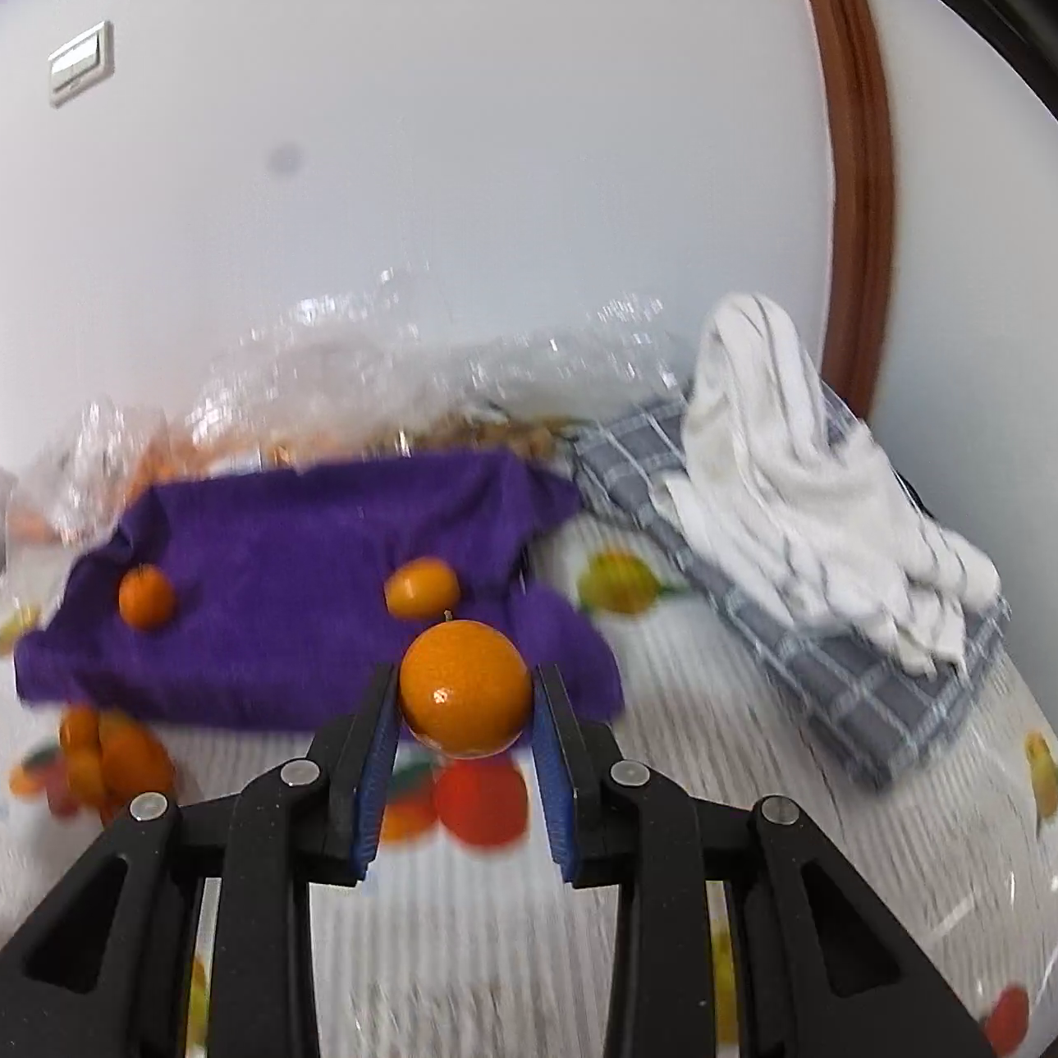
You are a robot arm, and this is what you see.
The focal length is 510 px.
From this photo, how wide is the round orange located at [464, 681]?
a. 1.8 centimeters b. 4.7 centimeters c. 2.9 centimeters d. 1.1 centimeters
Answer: c
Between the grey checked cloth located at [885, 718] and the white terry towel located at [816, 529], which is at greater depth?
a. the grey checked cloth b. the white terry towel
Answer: b
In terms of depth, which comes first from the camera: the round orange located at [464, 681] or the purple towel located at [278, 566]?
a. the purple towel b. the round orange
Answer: b
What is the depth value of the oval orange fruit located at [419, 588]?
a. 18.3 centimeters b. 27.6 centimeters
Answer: b
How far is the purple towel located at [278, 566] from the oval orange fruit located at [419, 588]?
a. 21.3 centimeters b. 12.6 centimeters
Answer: b
